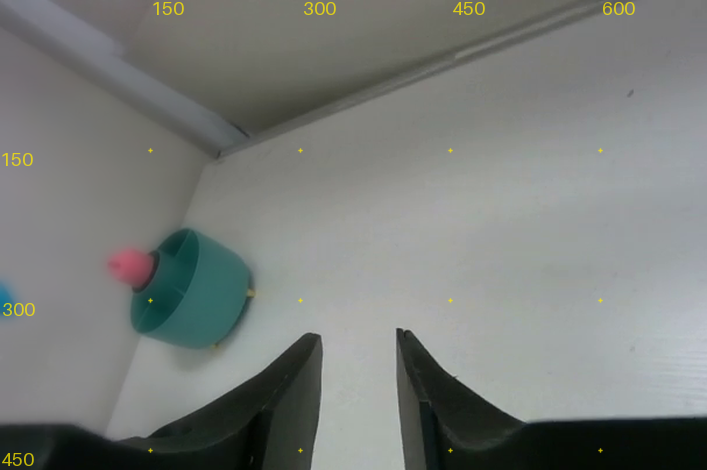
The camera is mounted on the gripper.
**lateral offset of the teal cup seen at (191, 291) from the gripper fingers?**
Probably 205 mm to the left.

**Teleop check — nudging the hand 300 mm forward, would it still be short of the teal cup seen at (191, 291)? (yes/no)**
No.

